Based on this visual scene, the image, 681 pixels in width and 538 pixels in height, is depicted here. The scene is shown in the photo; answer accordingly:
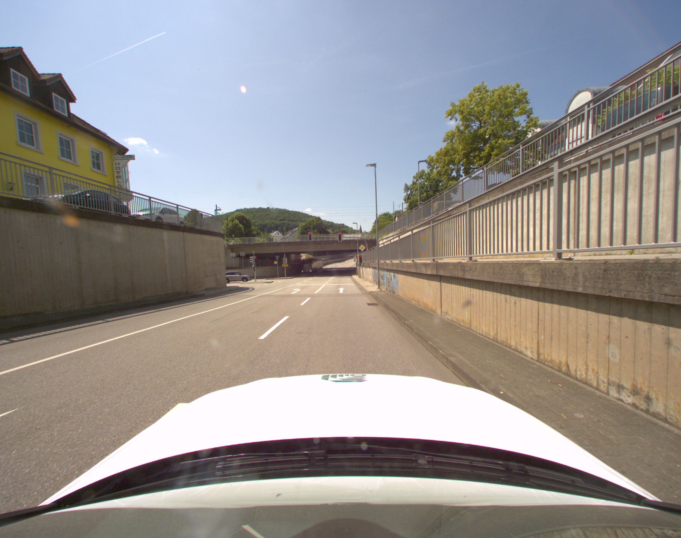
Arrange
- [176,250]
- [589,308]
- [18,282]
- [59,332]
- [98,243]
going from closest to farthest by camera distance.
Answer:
[589,308] → [59,332] → [18,282] → [98,243] → [176,250]

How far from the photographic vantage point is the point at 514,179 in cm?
429

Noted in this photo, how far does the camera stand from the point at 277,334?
21.7ft

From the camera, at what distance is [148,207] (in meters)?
14.5

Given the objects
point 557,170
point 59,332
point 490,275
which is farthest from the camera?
point 59,332

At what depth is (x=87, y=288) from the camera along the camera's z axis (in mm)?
10663

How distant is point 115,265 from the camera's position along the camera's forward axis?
12.0 m

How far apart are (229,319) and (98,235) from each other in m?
7.47

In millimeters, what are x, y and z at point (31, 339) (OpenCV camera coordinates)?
(-7295, 1646, 6506)

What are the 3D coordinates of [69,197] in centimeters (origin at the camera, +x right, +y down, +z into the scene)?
(-989, -257, 1006)

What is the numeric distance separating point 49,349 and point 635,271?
9.14 m

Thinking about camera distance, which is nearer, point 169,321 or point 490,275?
point 490,275

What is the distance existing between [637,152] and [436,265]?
16.8 ft

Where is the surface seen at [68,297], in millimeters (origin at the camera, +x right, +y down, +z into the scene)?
(-9799, 1005, 9927)

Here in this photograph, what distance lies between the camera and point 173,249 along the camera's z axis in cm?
1629

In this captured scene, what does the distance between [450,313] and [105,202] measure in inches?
562

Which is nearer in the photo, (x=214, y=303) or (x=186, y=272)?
(x=214, y=303)

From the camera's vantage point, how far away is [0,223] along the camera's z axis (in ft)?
26.3

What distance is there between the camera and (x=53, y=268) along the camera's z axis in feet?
31.0

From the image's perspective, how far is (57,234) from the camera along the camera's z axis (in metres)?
9.63

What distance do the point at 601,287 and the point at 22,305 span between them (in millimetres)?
13721

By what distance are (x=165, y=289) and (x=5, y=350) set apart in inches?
404

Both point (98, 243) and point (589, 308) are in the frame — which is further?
point (98, 243)
